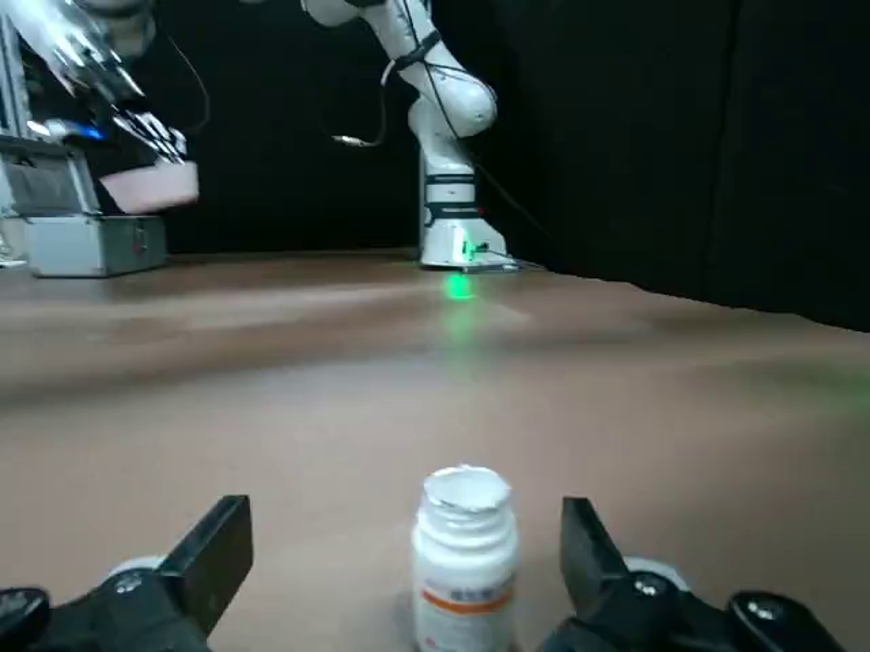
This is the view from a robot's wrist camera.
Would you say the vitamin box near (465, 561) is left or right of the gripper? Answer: I'd say right.
